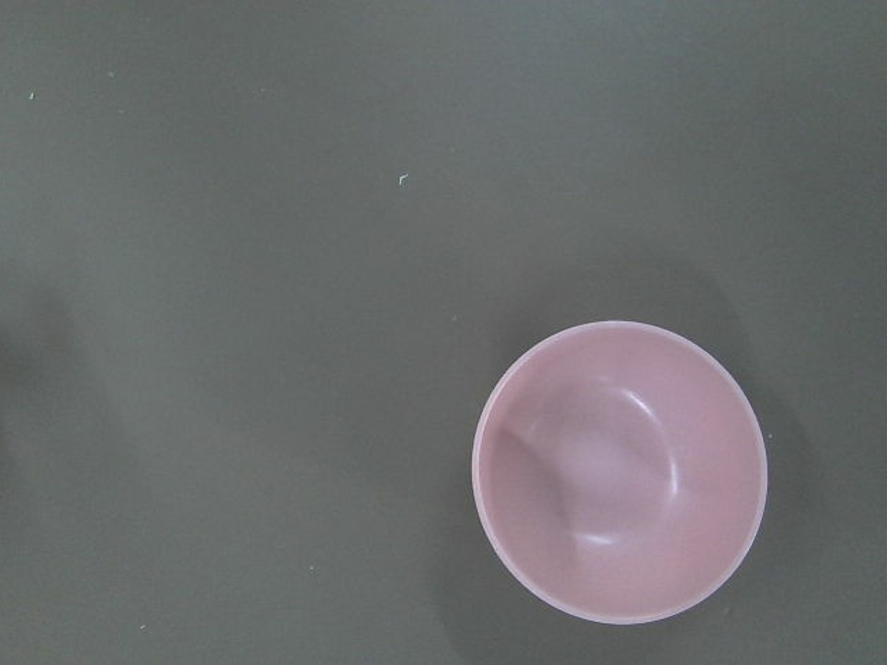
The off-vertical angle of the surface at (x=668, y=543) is 32°.
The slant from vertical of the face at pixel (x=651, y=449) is 81°.
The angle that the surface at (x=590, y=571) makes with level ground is 57°.
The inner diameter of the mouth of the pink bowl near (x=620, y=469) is 13 cm.
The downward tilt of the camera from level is 82°.
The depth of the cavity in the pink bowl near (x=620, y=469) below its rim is 4 cm.
